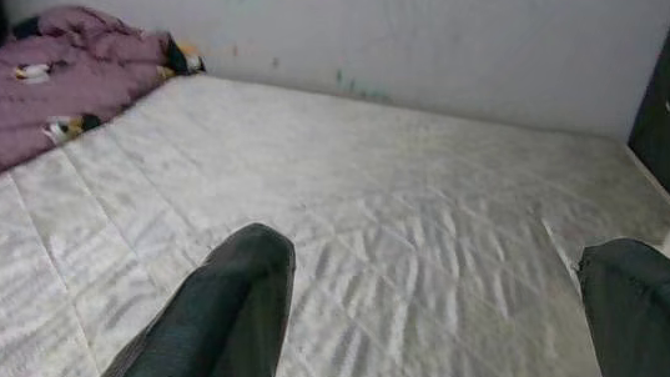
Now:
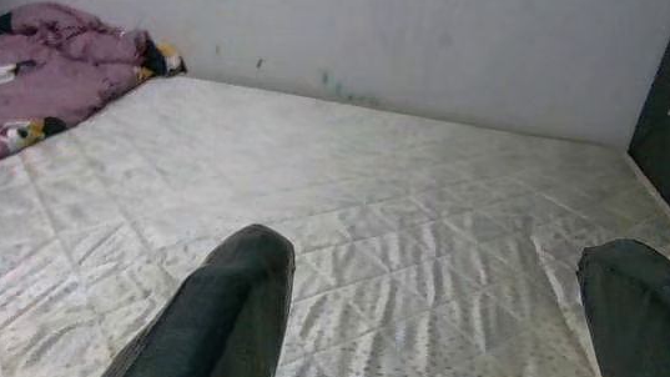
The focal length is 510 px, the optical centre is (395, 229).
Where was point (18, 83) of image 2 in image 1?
[52, 82]
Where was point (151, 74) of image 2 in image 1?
[173, 73]
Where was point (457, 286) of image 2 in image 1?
[478, 263]
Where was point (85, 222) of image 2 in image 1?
[134, 207]
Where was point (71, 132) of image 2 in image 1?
[107, 127]
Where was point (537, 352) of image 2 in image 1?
[554, 319]
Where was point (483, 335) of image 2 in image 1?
[505, 303]
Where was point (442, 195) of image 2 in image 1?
[457, 183]
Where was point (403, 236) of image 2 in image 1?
[425, 219]
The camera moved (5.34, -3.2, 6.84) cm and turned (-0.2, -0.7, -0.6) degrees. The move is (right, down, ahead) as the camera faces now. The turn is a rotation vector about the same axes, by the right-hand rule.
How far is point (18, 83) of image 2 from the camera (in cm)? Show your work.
Same point in image 1: (52, 82)
Lens distortion: small
Corrected for the turn = (52, 82) rotated by (0.2, 0.7, 0.6) degrees = (62, 78)
Parallax in x = 62 - 18 = 44 px
Pixels from centre = 62 - 395 = -333 px
Depth = (focal length * move right - pixels from centre * move ahead) / parallax = (510 * 5.34 - (-333) * 6.84) / 44 = (2723.4 - (-2277.72)) / 44 = 5001.12 / 44 = 113.7 cm
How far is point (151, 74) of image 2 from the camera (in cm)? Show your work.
Same point in image 1: (173, 73)
Lens distortion: small
Corrected for the turn = (173, 73) rotated by (0.2, 0.7, 0.6) degrees = (182, 70)
Parallax in x = 182 - 151 = 31 px
Pixels from centre = 182 - 395 = -213 px
Depth = (focal length * move right - pixels from centre * move ahead) / parallax = (510 * 5.34 - (-213) * 6.84) / 31 = (2723.4 - (-1456.92)) / 31 = 4180.32 / 31 = 134.8 cm
